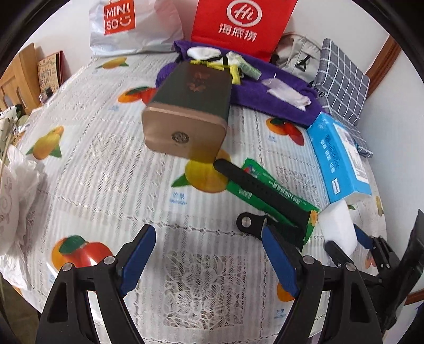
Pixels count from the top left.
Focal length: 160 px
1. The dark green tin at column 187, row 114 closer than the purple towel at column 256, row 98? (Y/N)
Y
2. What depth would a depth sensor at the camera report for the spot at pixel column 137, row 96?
The spot at pixel column 137, row 96 sits about 21.1 centimeters away.
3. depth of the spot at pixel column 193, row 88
The depth is 14.6 centimeters.
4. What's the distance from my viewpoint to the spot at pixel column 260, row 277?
The camera is 14.2 centimeters from the spot at pixel column 260, row 277.
